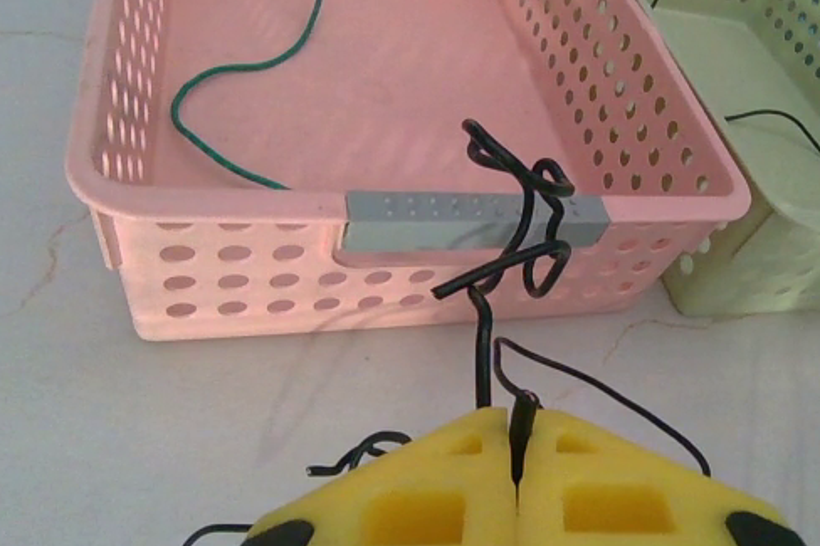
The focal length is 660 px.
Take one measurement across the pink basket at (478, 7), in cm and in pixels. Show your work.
True size ≈ 21.6 cm
Edges: (82, 73), (661, 41)
Apparent size = √((661 − 82)² + (73 − 41)²) = 580 px
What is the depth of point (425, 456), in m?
0.078
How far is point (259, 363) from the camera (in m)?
0.224
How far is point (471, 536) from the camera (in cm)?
6.2
